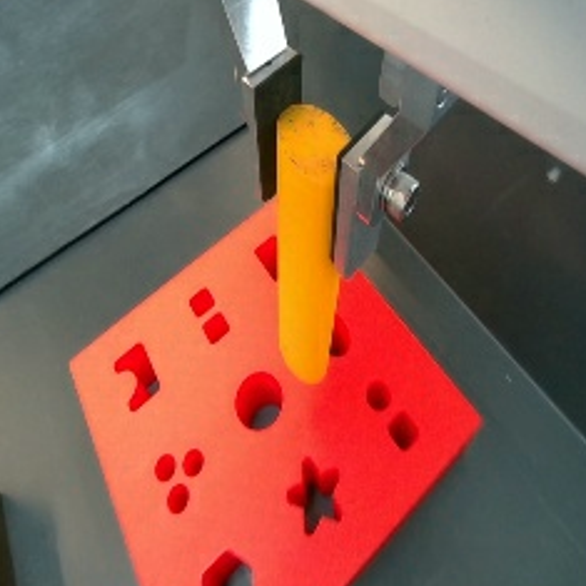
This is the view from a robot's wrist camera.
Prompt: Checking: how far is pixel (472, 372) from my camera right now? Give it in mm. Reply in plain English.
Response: The camera is separated from pixel (472, 372) by 335 mm.

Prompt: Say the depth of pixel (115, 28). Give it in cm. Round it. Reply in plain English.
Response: Pixel (115, 28) appears at a camera distance of 45 cm.

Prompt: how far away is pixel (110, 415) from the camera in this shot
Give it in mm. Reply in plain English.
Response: Seen from the camera, pixel (110, 415) lies at a depth of 295 mm.

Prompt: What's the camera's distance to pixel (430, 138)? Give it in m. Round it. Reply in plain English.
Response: Pixel (430, 138) is at a depth of 0.35 m.

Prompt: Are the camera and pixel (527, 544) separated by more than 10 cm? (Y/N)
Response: Y

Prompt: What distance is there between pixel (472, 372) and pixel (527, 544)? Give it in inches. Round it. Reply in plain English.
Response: In the real scene, pixel (472, 372) and pixel (527, 544) are separated by 4 in, point to point.

